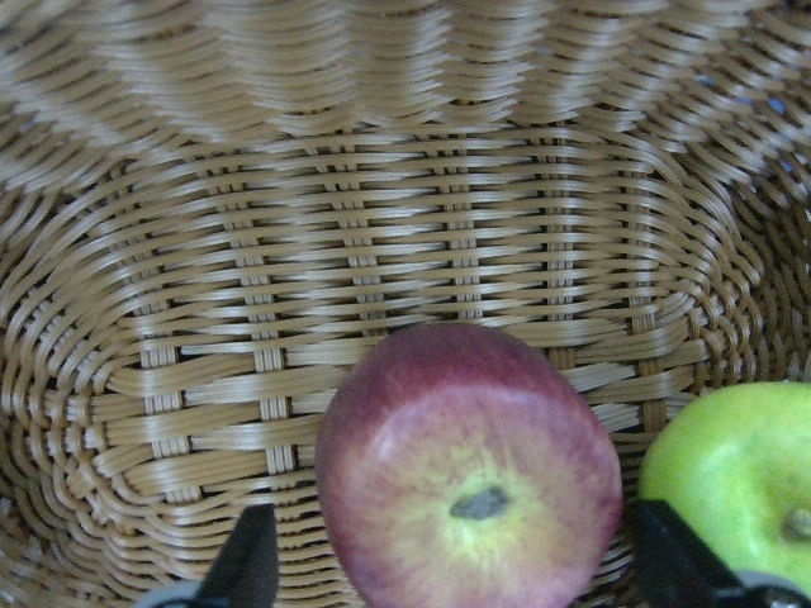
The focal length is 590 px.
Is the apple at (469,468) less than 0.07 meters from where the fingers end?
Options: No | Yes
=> Yes
